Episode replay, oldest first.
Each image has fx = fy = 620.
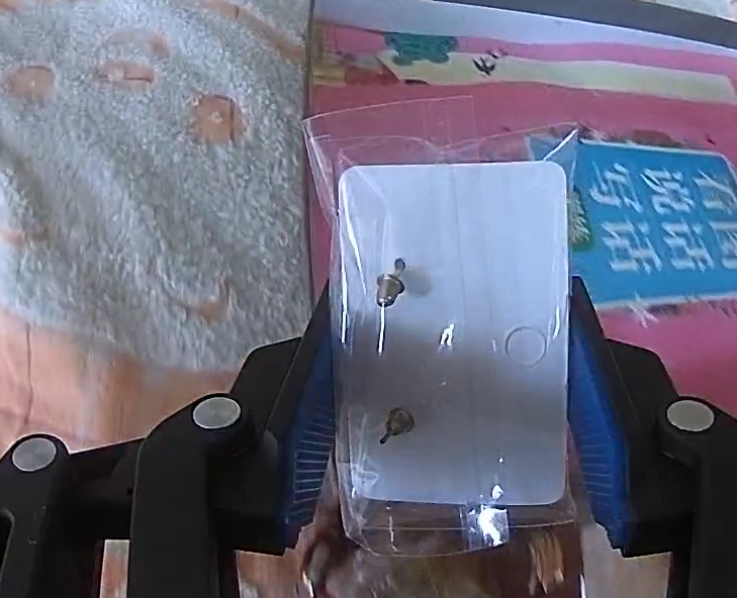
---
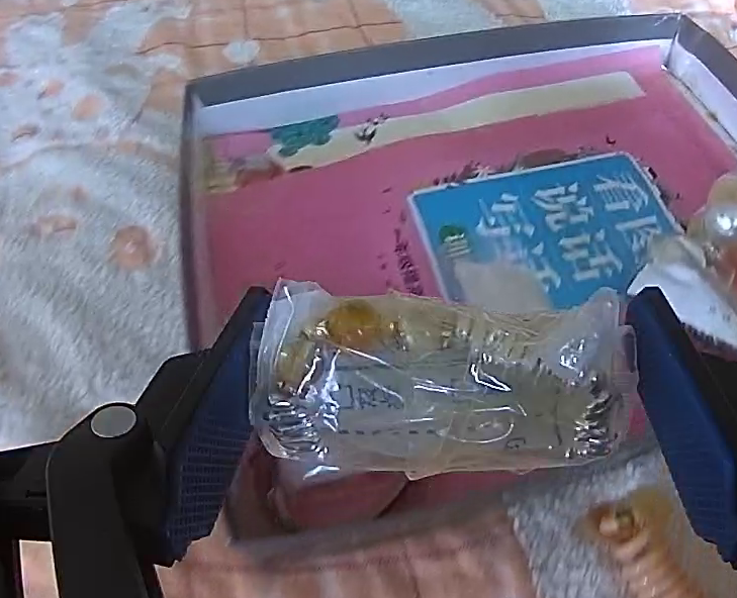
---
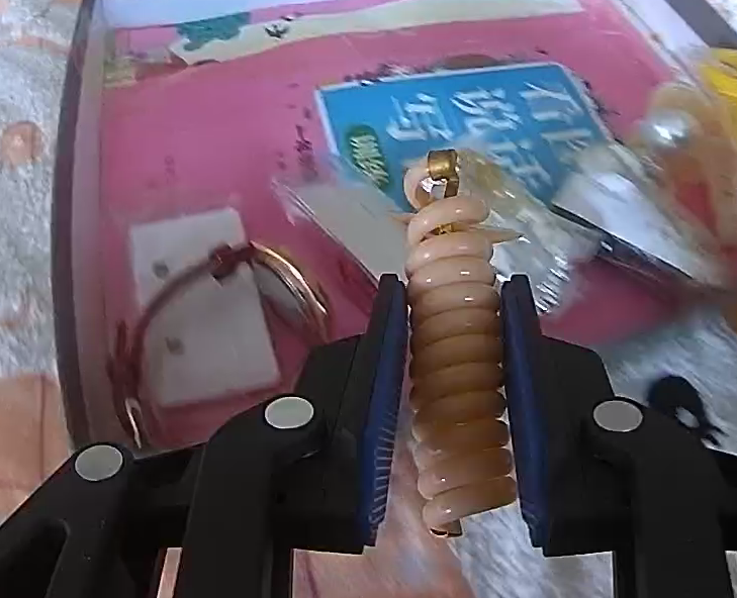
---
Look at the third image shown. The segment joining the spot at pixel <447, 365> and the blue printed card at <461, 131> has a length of sixteen centimetres.
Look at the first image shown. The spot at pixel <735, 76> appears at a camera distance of thirty-two centimetres.
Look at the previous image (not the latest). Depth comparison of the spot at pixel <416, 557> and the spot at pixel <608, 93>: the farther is the spot at pixel <608, 93>.
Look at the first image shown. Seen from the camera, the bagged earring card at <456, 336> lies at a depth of ten centimetres.
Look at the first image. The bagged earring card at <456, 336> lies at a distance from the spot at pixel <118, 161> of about eighteen centimetres.
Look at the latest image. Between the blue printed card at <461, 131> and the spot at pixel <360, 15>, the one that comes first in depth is the blue printed card at <461, 131>.
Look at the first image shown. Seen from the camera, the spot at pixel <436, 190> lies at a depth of eleven centimetres.
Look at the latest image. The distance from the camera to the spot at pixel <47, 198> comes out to twenty-two centimetres.
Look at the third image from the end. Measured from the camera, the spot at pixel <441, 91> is twenty-seven centimetres away.
